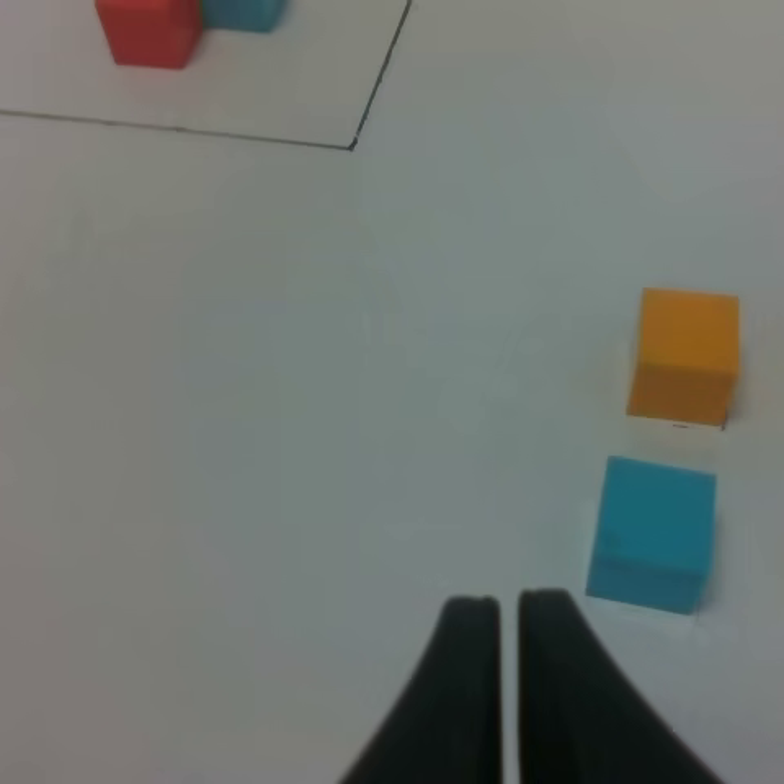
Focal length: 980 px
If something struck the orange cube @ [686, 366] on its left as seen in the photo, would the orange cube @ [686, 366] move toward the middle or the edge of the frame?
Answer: the edge
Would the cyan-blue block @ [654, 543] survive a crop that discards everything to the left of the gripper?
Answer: yes
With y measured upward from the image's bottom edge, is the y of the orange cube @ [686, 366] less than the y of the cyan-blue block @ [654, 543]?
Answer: no
